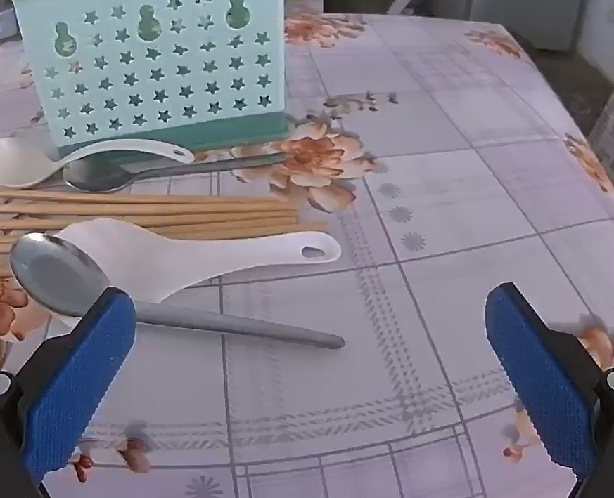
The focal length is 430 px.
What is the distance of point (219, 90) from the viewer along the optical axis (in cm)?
28.5

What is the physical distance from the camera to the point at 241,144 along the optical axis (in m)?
0.32

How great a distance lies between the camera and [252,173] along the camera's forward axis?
0.30 m

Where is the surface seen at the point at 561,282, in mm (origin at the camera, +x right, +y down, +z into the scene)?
(150, 26, 226)

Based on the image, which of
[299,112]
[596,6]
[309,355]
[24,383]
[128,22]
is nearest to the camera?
[24,383]

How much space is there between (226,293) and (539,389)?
0.17 metres

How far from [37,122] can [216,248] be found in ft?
0.85

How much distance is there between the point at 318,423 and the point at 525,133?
29.8cm

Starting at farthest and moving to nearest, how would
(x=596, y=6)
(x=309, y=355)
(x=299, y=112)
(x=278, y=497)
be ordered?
1. (x=596, y=6)
2. (x=299, y=112)
3. (x=309, y=355)
4. (x=278, y=497)

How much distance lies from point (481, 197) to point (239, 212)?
16.3 centimetres

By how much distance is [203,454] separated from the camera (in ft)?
0.55

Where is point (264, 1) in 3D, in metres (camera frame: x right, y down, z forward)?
(-0.028, -0.157, 0.242)

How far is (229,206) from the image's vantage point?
0.879 ft

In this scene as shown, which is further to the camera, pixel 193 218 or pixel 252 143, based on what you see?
pixel 252 143

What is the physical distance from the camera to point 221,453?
16.7 centimetres

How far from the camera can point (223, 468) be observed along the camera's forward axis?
0.533 ft

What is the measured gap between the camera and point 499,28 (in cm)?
57.1

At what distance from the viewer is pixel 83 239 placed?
8.76 inches

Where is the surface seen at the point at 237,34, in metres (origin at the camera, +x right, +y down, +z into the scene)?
(-0.047, -0.139, 0.256)

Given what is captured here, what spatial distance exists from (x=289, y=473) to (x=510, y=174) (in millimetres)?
254

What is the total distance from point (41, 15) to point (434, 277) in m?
0.29

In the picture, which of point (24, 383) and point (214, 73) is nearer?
point (24, 383)
